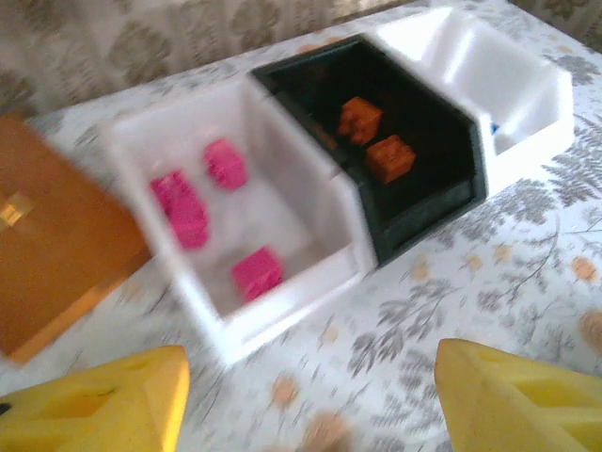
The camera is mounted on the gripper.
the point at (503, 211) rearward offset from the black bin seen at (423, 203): 58 millimeters
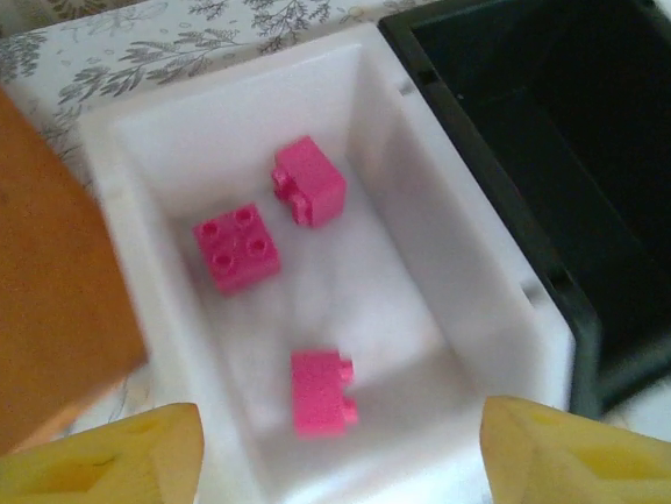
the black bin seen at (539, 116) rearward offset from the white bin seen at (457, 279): 82 millimeters
